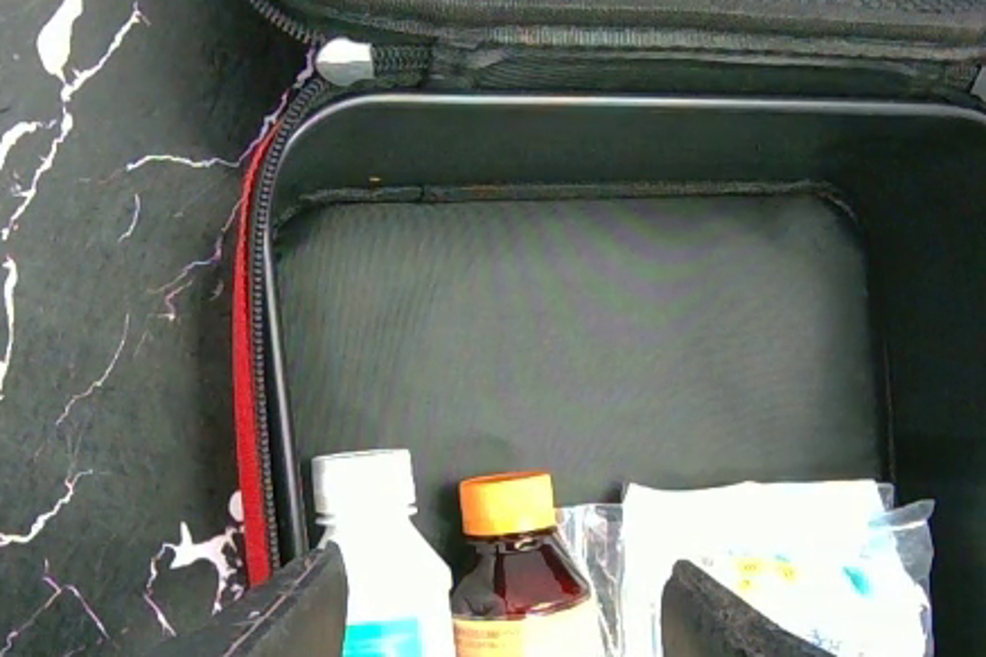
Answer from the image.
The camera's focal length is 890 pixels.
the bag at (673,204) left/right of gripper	right
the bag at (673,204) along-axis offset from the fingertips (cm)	19.6
